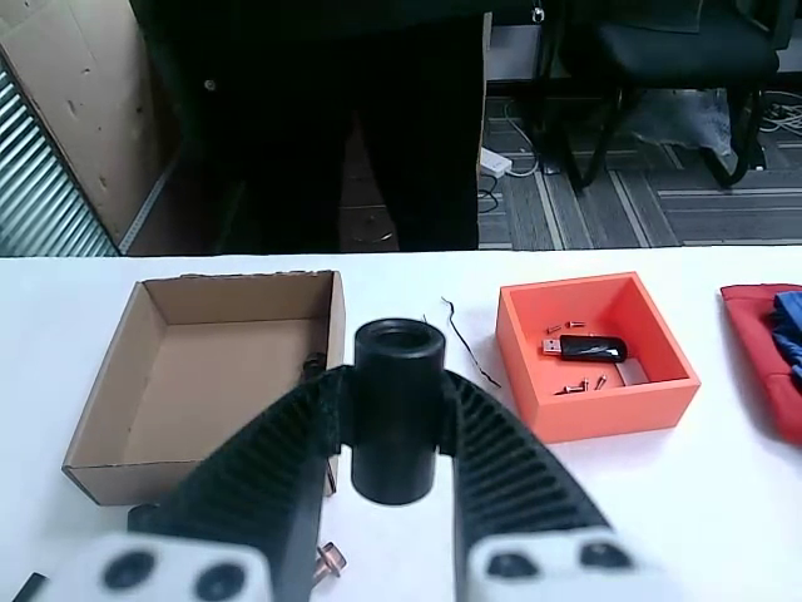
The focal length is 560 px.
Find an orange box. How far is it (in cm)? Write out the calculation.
Position in the image: (614, 304)
Opposite edges: (587, 278), (607, 434)
Span in the image = √((607 - 587)² + (434 - 278)²) = 157 px
Physical span ≈ 10.8 cm
Depth = focal length × physical span / span in the image = 560 × 10.8 / 157 = 38.5 cm
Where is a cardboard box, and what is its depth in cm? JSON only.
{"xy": [207, 350], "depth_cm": 43.1}
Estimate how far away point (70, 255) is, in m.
1.041
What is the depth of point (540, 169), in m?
1.654
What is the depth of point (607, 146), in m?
1.463
